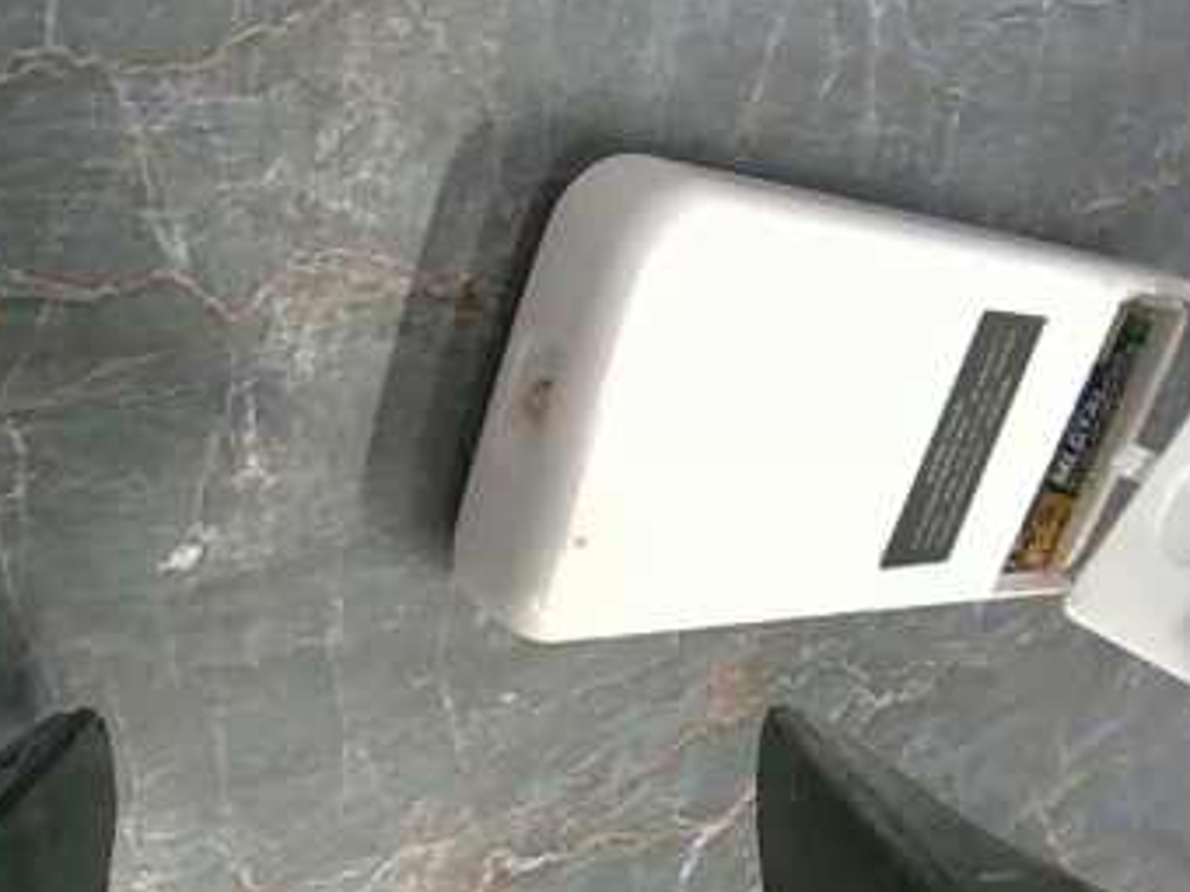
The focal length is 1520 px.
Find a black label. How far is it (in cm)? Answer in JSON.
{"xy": [999, 355], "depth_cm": 20.0}
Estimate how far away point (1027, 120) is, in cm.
21.0
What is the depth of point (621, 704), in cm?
21.5
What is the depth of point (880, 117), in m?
0.191
